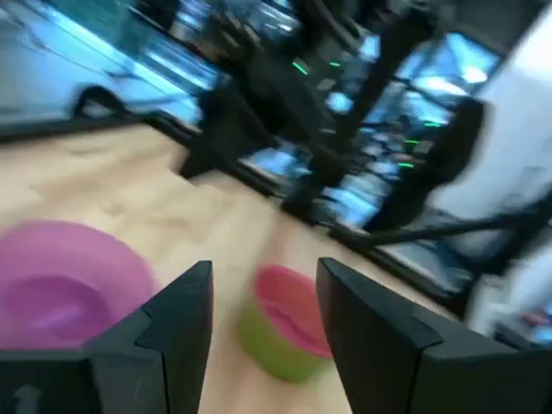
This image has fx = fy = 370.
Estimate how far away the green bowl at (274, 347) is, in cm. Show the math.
True size ≈ 11.0 cm
Edge pixels: (264, 266), (292, 382)
Size in pixels = √((292 − 264)² + (382 − 266)²) = 119 px
Depth = focal length × true size / size in pixels = 370 × 11.0 / 119 = 34.2 cm
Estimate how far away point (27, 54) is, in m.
3.640
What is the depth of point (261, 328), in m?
0.336
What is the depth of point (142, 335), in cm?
6.2
